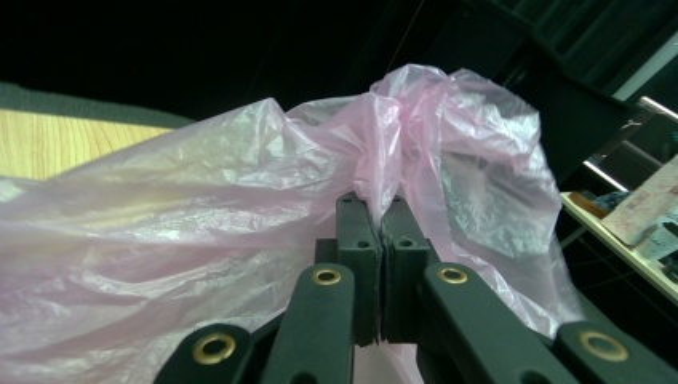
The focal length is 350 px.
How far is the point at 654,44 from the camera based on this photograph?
5.155ft

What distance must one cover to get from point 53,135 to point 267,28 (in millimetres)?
1030

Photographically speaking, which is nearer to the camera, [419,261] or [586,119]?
[419,261]

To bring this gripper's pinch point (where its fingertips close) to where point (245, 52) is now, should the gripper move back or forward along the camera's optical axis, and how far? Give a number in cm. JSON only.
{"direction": "forward", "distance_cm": 121.9}

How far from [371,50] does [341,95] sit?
0.227 m

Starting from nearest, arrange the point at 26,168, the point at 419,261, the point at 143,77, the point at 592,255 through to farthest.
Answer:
1. the point at 419,261
2. the point at 26,168
3. the point at 143,77
4. the point at 592,255

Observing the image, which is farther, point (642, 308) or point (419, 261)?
point (642, 308)

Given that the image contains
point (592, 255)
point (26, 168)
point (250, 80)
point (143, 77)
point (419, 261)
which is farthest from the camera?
point (592, 255)

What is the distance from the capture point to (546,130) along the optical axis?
63.68 inches

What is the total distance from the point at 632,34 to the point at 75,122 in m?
2.178

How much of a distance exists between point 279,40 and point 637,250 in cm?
148.7

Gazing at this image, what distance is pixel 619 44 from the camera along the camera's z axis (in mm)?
1650

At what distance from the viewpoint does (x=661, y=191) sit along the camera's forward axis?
1149mm

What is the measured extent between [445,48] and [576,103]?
26.12 inches

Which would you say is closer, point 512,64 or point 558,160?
point 558,160

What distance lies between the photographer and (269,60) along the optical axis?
139.0cm

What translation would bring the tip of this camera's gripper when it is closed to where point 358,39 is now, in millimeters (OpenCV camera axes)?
(77, -639, 1325)

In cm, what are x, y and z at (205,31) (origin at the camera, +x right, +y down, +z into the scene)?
(-47.0, -56.9, 122.4)

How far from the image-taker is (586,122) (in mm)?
1481

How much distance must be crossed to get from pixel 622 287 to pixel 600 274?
0.308 ft

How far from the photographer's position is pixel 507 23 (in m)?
1.312

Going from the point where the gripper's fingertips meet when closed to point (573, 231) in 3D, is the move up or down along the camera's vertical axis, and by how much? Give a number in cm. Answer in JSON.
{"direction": "down", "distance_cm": 17.6}

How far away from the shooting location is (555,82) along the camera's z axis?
1681mm

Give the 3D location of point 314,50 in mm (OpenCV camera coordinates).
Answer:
(-98, -579, 1420)

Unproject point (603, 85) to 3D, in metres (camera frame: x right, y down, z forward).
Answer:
(1.302, -0.522, 1.692)

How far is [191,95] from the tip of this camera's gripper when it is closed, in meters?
1.431

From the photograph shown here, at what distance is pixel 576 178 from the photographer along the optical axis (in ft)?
4.870
